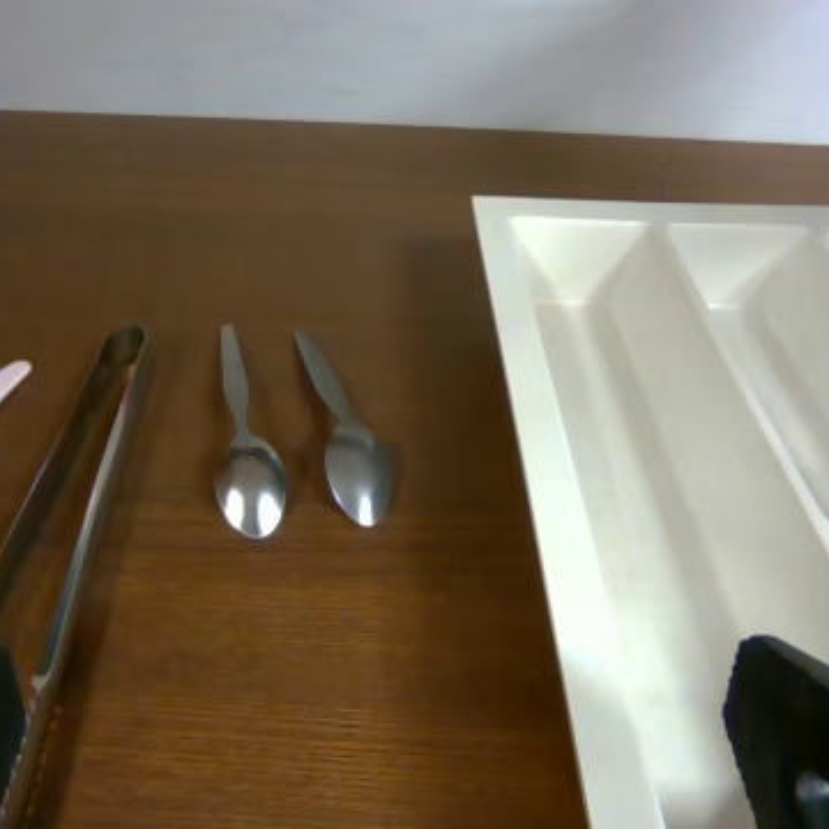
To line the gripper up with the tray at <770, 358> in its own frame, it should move 199mm to the right and 68mm down.
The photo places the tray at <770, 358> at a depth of 380mm.
